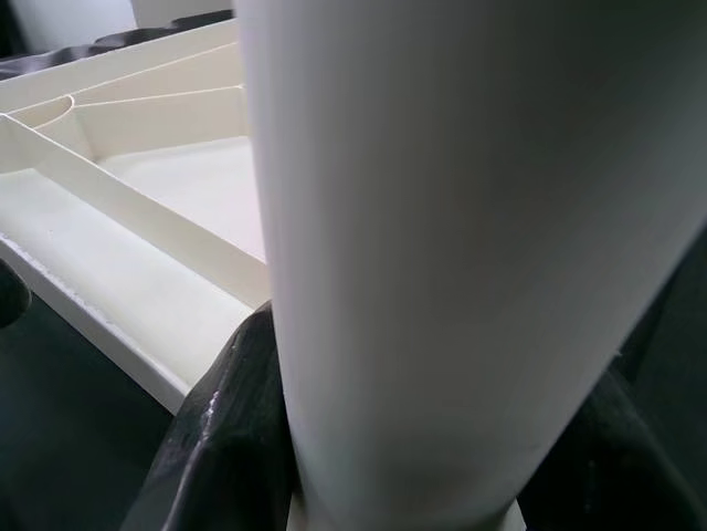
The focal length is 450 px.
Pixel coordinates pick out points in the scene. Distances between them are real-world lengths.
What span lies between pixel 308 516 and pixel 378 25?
65 mm

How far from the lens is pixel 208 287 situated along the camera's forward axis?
148 mm

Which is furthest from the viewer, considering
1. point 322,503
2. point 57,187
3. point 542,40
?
point 57,187

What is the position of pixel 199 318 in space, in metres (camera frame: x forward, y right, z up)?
(0.136, -0.047, -0.017)

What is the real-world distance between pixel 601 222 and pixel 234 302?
0.374 ft

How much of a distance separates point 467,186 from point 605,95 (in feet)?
0.050

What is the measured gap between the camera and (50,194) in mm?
203

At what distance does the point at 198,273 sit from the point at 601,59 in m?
0.137

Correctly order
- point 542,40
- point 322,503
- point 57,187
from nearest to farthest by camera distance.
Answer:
1. point 542,40
2. point 322,503
3. point 57,187

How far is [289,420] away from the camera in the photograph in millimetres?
61

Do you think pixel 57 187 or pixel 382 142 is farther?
pixel 57 187

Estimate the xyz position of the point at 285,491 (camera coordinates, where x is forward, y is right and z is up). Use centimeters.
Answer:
(6.1, -0.9, -3.2)

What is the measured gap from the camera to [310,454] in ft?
0.198

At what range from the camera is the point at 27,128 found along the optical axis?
206 millimetres

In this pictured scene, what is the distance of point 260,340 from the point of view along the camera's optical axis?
67 millimetres

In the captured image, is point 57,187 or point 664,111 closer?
point 664,111

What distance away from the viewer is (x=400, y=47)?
4.1 centimetres

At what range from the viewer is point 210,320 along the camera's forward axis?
0.445ft

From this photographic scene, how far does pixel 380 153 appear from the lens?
0.153 feet

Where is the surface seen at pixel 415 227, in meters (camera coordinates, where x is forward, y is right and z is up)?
(0.050, 0.007, 0.004)

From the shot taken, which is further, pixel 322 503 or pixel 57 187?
pixel 57 187

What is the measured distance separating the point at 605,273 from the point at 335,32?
0.041 meters
